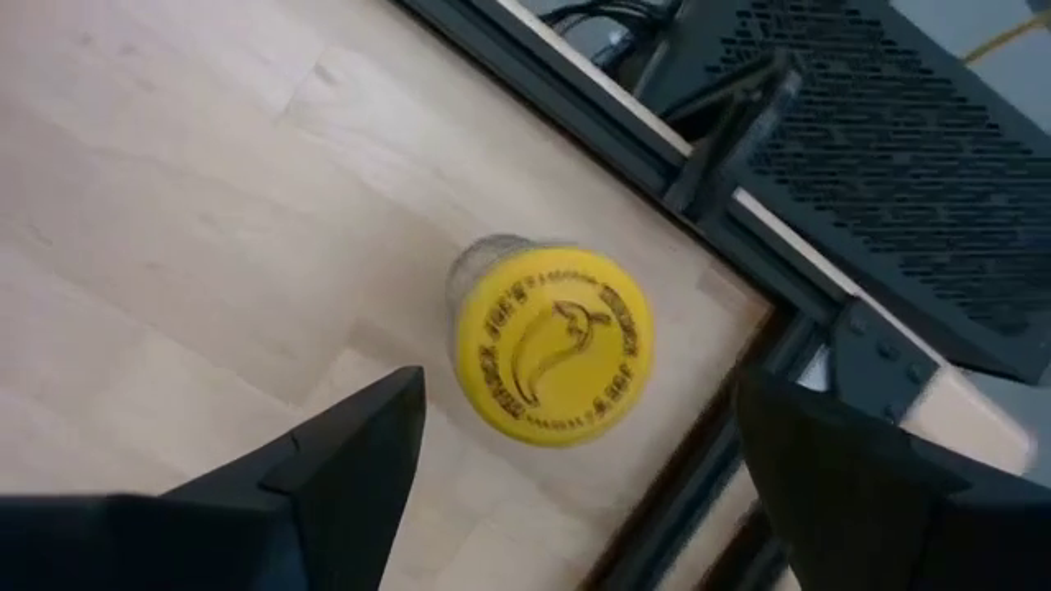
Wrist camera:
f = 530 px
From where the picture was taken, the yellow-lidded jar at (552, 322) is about 12 cm away.
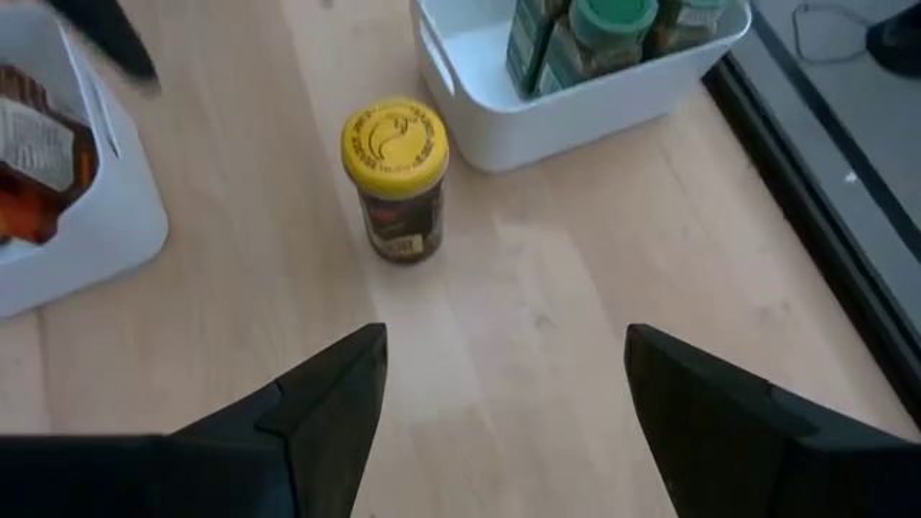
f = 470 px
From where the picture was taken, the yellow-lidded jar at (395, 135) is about 21 cm away.
